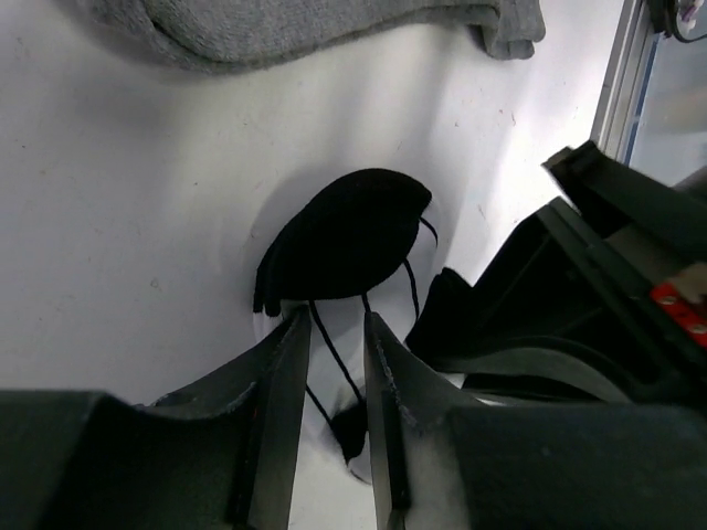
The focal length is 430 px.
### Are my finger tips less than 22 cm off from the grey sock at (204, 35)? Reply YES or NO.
YES

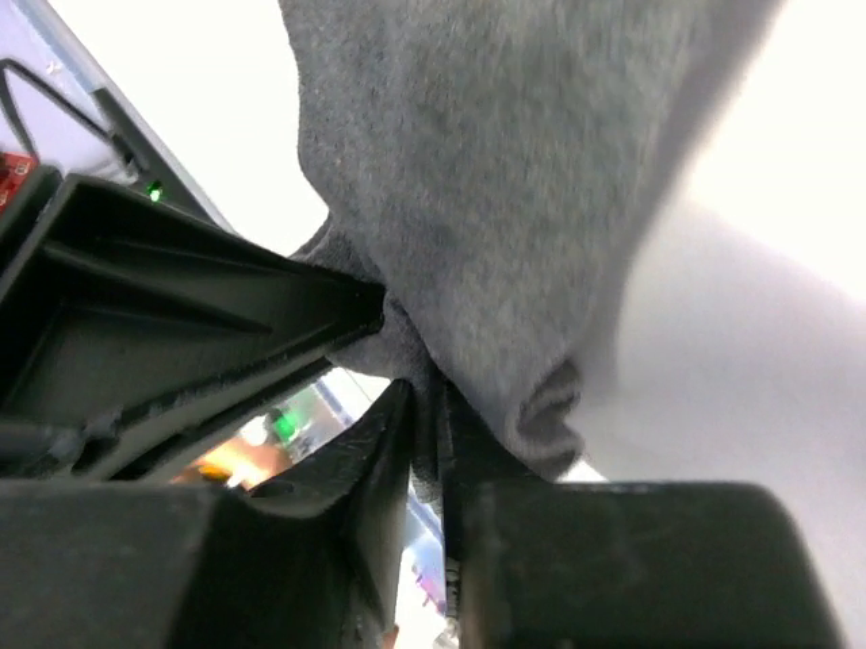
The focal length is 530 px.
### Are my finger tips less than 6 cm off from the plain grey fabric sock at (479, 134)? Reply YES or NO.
NO

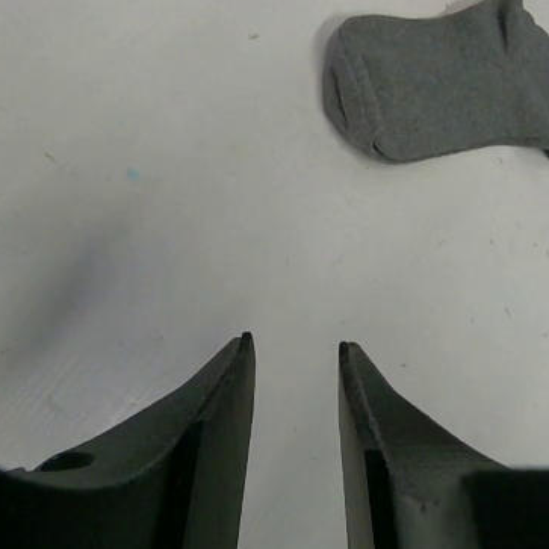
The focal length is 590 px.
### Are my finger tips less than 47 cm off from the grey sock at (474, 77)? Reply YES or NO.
YES

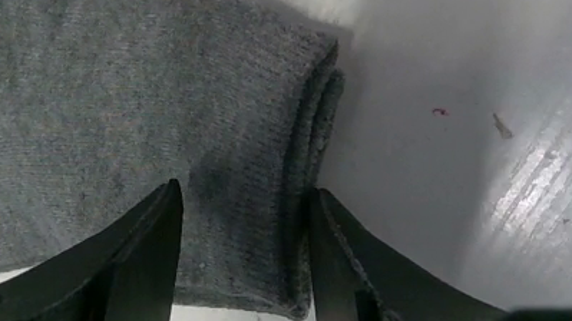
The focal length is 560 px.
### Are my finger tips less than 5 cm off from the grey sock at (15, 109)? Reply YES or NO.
NO

